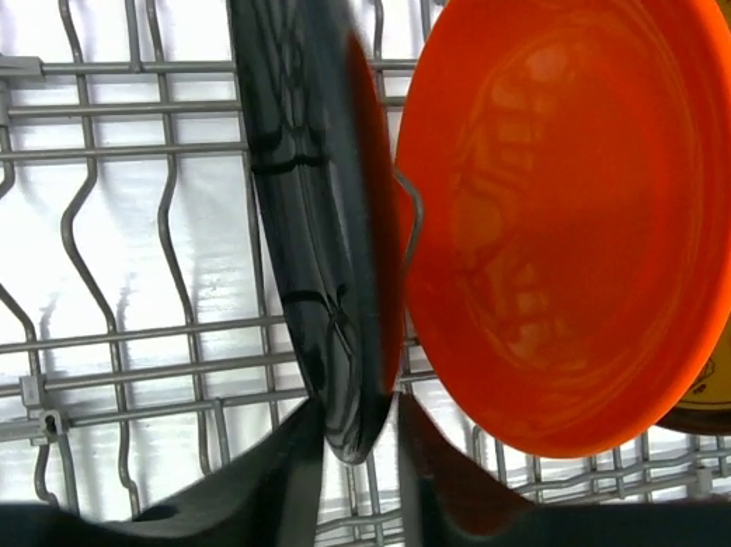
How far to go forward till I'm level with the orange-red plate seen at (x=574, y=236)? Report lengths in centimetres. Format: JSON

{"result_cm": 3.8}

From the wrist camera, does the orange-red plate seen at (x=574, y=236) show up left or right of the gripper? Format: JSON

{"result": "right"}

